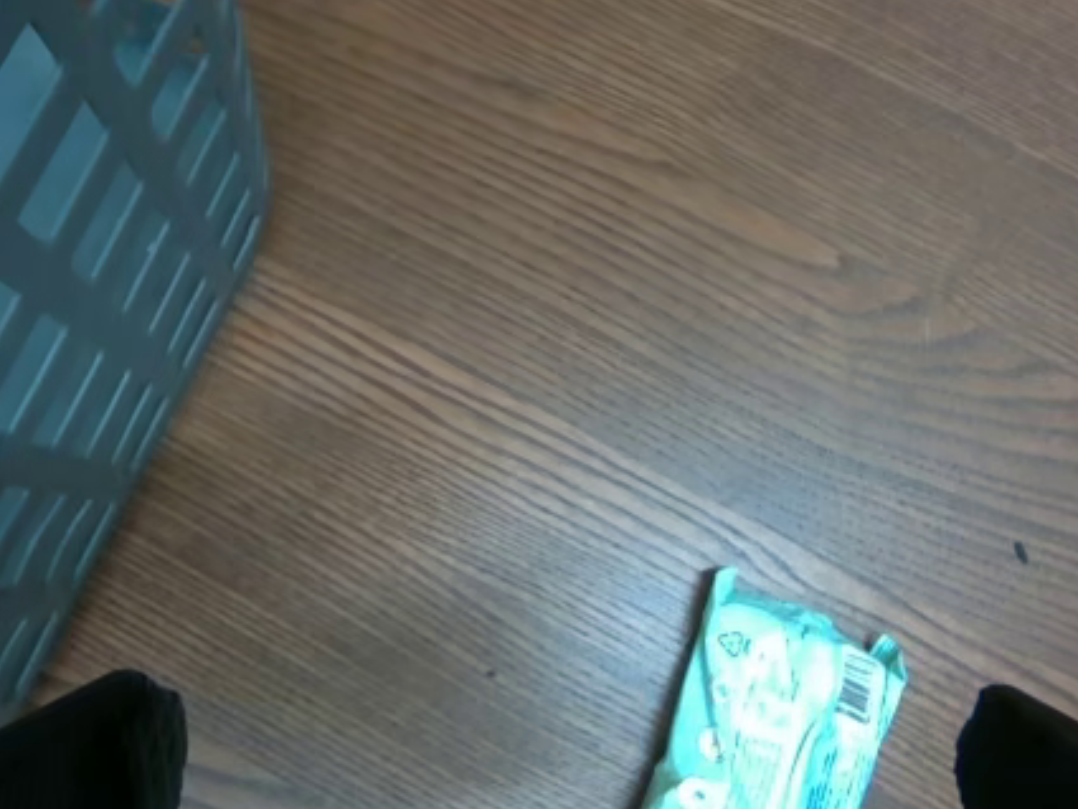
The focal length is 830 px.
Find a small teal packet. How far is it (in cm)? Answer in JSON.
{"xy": [787, 708], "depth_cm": 29.2}
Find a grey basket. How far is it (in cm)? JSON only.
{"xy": [8, 176], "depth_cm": 14.1}
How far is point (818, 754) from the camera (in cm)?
28.8
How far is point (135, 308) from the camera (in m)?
0.216
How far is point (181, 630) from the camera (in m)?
0.297
